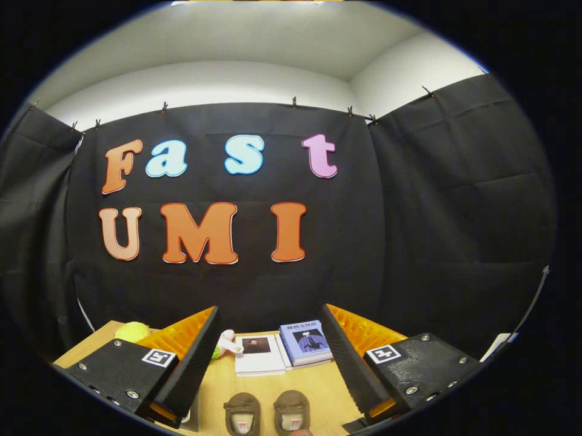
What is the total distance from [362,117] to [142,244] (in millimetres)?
1547

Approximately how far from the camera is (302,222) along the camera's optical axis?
911 mm

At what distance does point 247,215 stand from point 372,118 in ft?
3.844

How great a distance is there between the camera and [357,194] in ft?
3.317

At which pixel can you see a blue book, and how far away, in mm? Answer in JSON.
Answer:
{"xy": [307, 343], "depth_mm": 516}

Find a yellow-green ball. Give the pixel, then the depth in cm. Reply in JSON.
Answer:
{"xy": [133, 330], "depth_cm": 43.7}

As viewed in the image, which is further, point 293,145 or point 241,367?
point 293,145

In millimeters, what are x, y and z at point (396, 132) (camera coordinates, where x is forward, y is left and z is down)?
(1010, -675, -611)

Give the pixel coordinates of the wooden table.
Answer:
(265, 378)

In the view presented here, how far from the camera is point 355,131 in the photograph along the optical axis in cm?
108.3

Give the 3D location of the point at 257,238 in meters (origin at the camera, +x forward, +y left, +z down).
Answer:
(0.854, 0.146, 0.101)

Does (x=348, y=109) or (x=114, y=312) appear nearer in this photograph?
(x=114, y=312)

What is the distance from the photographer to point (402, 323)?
0.769m

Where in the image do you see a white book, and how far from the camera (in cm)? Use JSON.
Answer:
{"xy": [257, 355], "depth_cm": 51.0}

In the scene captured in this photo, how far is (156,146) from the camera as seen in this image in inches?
30.61

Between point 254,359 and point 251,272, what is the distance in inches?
17.32

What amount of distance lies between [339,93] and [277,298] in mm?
1883

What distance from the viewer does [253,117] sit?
3.013ft

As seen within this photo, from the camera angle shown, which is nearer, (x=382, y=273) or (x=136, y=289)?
(x=136, y=289)

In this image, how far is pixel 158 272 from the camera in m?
0.730

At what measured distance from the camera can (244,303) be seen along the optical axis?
81.2cm
